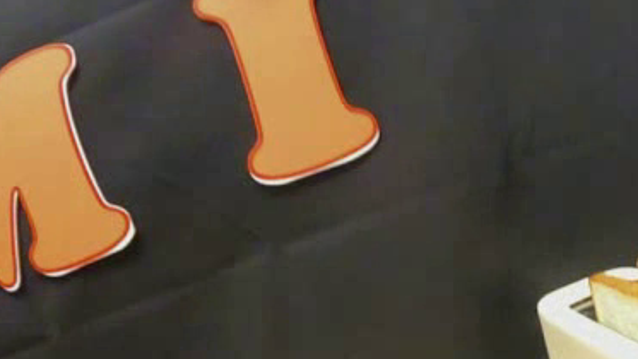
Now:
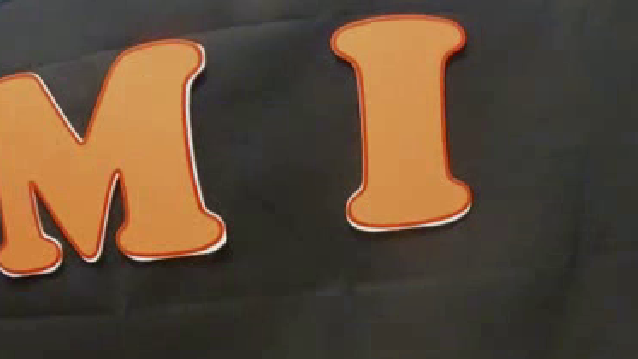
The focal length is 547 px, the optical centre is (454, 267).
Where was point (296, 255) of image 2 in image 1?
[211, 229]
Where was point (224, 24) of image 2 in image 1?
[88, 21]
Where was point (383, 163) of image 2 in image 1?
[275, 110]
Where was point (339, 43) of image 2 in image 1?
[201, 6]
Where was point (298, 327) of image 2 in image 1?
[235, 306]
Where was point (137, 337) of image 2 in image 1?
[80, 357]
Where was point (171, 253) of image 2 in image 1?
[86, 259]
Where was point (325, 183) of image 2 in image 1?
[221, 146]
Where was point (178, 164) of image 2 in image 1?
[71, 166]
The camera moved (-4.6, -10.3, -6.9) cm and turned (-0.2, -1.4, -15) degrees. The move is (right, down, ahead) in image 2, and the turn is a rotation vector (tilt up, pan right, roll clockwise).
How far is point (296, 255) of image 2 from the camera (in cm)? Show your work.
In image 1: (211, 229)
Lens distortion: too large to triangulate
Estimated depth ≈ 65.8 cm
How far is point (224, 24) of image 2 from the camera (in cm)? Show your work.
In image 1: (88, 21)
Lens distortion: too large to triangulate
Estimated depth ≈ 55.2 cm
